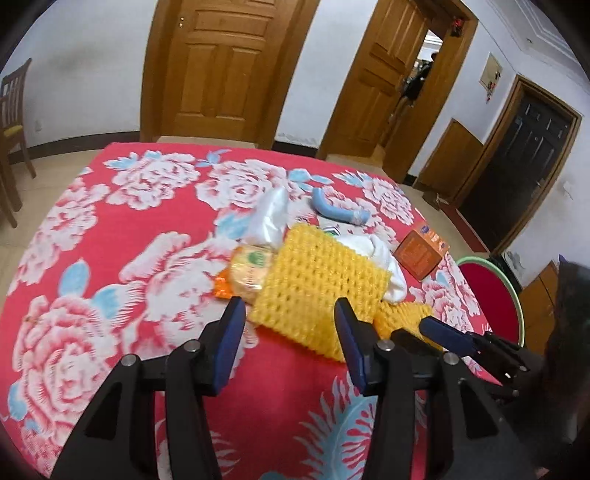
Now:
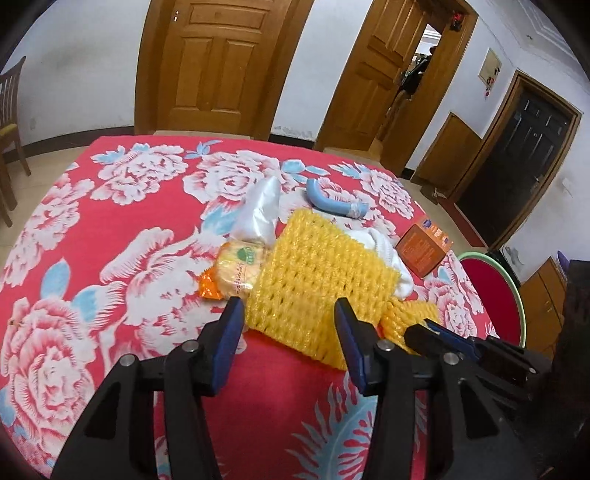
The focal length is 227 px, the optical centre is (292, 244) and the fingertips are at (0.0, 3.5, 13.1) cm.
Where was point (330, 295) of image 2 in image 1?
[330, 294]
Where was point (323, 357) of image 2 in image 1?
[327, 351]
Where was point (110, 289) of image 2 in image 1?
[130, 287]
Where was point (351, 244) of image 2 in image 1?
[343, 250]
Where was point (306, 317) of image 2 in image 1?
[310, 314]
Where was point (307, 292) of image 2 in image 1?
[309, 291]
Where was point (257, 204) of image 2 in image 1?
[267, 212]
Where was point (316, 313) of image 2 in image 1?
[321, 310]
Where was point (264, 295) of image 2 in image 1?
[272, 294]
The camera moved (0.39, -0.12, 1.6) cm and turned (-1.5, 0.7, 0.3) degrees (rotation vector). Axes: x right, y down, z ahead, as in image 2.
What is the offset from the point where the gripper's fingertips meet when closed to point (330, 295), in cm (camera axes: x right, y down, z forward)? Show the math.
In image 1: (330, 294)
Lens distortion: small
Corrected for the turn = (330, 294) rotated by (1.5, -0.7, -0.3) degrees = (327, 288)
Shift in y = 288 - 295 = -7 px, too small to triangulate
Depth by eye: about 12.8 cm
Right of the camera = (x - centre x) * depth / focal length = (330 - 292) * 12.8 / 227 = 2.1 cm
Down from the camera = (y - centre y) * depth / focal length = (295 - 244) * 12.8 / 227 = 2.9 cm
From the fingertips = (right, down, depth) - fingertips = (2.1, 2.9, 12.8) - (0.0, 3.5, 13.1) = (2.1, -0.6, -0.3) cm
Is that point where the fingertips would close? maybe
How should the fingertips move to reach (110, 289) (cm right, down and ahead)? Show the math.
In image 1: (130, 287)
Lens distortion: too large to triangulate
Depth by eye: about 11.5 cm
Right of the camera: about -12.4 cm
Down from the camera: about 3.1 cm
From the fingertips = (right, down, depth) - fingertips = (-12.4, 3.1, 11.5) - (0.0, 3.5, 13.1) = (-12.4, -0.4, -1.6) cm
Is that point where the fingertips would close? no
